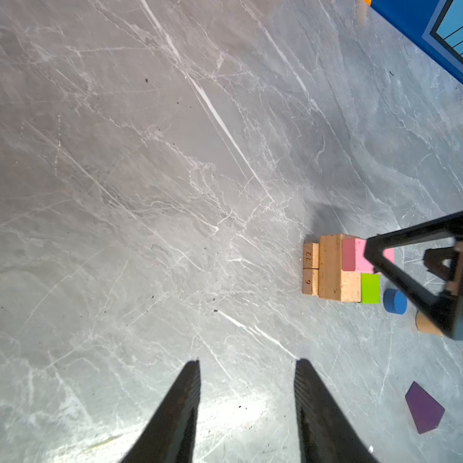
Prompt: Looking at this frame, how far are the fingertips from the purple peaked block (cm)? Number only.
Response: 38.8

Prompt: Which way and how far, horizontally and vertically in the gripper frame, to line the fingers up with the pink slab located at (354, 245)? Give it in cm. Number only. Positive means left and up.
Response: (-9.9, -3.2)

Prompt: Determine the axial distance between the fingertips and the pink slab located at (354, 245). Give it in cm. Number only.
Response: 14.2

